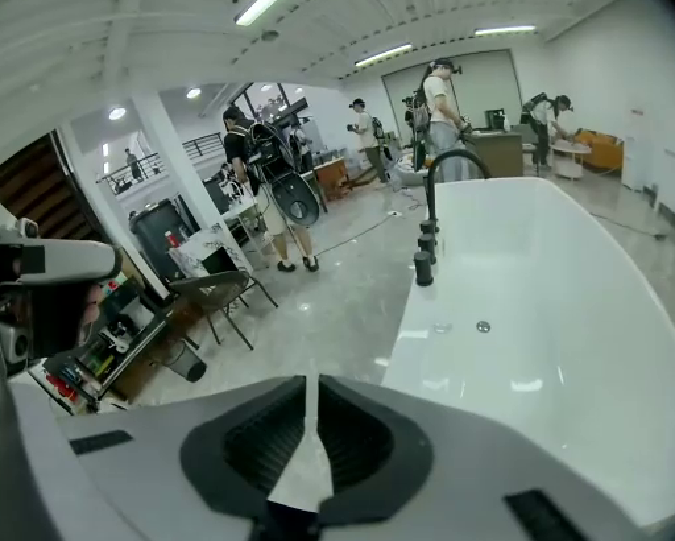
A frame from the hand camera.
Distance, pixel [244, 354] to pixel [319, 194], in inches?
119.2 inches

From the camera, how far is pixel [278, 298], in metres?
1.705 metres

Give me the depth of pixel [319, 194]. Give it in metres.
3.511 metres

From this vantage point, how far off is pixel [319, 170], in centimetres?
371.7 centimetres

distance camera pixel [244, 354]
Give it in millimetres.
1253 millimetres

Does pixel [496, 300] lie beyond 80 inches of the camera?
no

